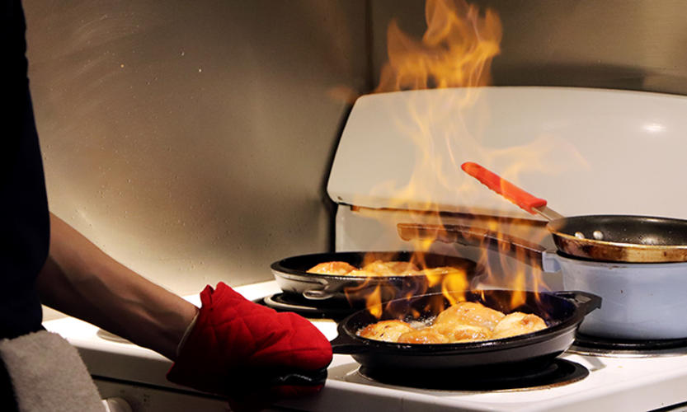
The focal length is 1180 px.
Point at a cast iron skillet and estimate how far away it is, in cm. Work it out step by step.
Position in the image: (470, 352)
Edges: (334, 349), (599, 305)
Apparent span = √((599 − 334)² + (349 − 305)²) = 269 px
Real span ≈ 29.3 cm
Depth = focal length × real span ÷ apparent span = 1180 × 29.3 ÷ 269 = 128.5 cm
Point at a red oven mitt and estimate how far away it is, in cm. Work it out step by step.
Position in the image: (250, 349)
Edges: (185, 341), (329, 362)
Apparent span = √((329 − 185)² + (362 − 341)²) = 146 px
Real span ≈ 16.0 cm
Depth = focal length × real span ÷ apparent span = 1180 × 16.0 ÷ 146 = 129.3 cm
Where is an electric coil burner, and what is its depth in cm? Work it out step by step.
Position in the image: (483, 377)
Edges: (361, 376), (587, 374)
Apparent span = √((587 − 361)² + (376 − 374)²) = 226 px
Real span ≈ 24.7 cm
Depth = focal length × real span ÷ apparent span = 1180 × 24.7 ÷ 226 = 129.0 cm
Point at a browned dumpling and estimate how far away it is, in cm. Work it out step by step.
Position in the image: (469, 315)
Edges: (438, 315), (504, 316)
Apparent span = √((504 − 438)² + (316 − 315)²) = 66 px
Real span ≈ 8.0 cm
Depth = focal length × real span ÷ apparent span = 1180 × 8.0 ÷ 66 = 143.0 cm
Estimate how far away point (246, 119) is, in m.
1.91
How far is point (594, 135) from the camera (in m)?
1.68
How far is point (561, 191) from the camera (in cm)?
168.2
